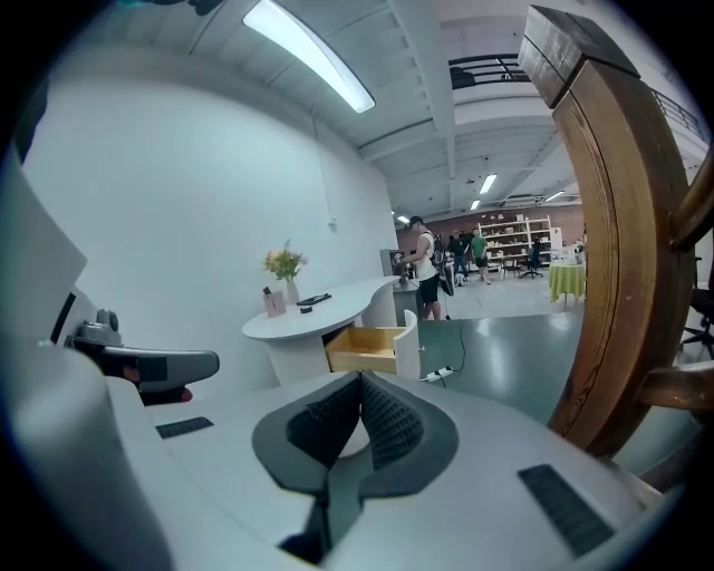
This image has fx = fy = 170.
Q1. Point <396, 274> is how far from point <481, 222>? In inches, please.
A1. 187.3 inches

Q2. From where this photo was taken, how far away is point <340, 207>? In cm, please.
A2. 164.1 centimeters

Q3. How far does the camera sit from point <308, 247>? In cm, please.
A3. 121.6 centimeters

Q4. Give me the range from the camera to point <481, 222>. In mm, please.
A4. 4954 millimeters

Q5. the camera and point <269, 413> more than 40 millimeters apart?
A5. yes

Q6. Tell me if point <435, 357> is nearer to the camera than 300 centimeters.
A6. yes

